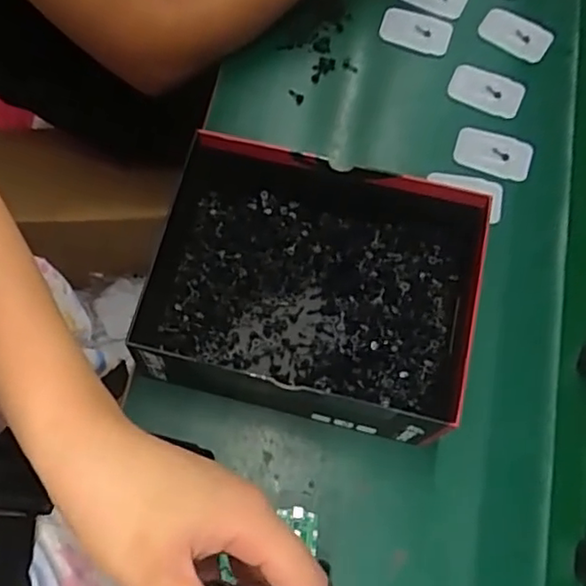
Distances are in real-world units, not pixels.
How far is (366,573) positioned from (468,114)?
0.442 metres

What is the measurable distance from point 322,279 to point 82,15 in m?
0.333

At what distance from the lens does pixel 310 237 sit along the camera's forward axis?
54.9 cm

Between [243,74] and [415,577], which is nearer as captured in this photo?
[415,577]

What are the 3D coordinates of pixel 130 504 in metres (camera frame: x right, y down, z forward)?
(-0.058, 0.076, 0.216)

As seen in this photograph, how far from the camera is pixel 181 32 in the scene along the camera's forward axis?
0.629 m

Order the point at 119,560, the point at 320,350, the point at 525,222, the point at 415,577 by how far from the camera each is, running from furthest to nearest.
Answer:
the point at 525,222
the point at 320,350
the point at 415,577
the point at 119,560

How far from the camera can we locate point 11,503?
0.892 ft

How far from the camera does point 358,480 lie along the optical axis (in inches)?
19.51

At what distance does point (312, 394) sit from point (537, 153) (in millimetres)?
352

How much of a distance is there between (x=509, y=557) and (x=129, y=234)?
750 millimetres

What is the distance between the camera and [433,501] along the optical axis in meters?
0.492

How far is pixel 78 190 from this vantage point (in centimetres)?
95.0

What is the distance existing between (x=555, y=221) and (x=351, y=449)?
28.5 cm

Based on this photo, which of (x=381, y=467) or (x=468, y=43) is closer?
(x=381, y=467)

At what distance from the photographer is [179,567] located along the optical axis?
0.214 metres

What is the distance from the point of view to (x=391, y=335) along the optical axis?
52.4 cm

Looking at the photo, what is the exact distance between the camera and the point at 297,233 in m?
0.547

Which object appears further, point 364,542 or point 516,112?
point 516,112

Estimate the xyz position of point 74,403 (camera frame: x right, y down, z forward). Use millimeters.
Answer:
(-84, 43, 235)

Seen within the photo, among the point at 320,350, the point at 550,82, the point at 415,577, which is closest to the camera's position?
the point at 415,577

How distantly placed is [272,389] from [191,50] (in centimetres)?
37.7

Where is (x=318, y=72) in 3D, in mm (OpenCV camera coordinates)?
(25, -223, 654)
